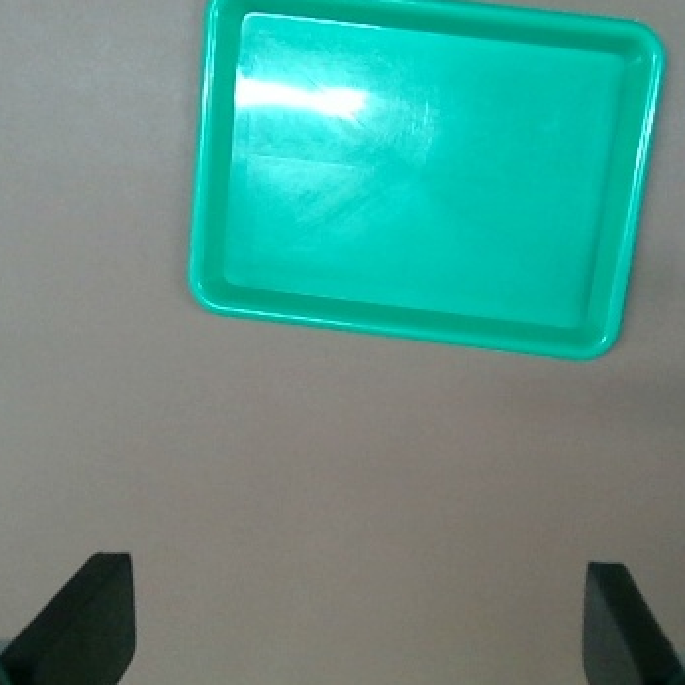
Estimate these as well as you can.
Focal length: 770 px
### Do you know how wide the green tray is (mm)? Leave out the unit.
333

